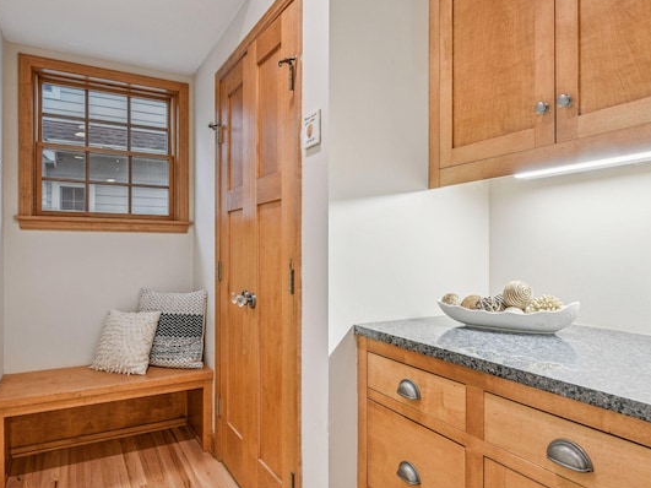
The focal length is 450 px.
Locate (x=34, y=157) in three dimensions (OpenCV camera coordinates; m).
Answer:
(-1.80, -0.54, 2.77)

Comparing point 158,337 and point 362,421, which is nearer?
point 362,421

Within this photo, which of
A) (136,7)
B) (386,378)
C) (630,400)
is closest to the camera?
(630,400)

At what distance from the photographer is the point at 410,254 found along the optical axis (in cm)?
156

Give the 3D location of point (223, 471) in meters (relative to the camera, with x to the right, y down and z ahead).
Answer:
(-0.55, 1.23, 2.43)

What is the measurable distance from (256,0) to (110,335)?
207 centimetres

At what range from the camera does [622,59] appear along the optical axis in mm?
1068

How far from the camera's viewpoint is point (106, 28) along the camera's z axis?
247 cm

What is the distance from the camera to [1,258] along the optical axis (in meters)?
2.57

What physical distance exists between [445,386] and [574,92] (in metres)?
0.80

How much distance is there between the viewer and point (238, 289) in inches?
89.7

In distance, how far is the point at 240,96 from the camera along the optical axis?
2284 mm

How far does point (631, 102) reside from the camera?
105cm

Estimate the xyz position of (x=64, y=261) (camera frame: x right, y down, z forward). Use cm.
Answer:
(-164, 11, 281)

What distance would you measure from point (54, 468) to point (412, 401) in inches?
90.0

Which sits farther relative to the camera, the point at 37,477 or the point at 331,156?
the point at 37,477

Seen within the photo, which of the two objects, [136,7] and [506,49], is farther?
[136,7]

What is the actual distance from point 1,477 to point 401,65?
103 inches

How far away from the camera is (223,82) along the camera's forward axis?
8.30 ft

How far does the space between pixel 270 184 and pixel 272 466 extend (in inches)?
46.2

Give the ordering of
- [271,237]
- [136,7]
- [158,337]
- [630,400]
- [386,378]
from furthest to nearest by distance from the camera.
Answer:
[158,337] > [136,7] > [271,237] > [386,378] > [630,400]

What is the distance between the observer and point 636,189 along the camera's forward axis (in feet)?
4.30

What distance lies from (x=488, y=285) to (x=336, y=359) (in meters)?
0.70
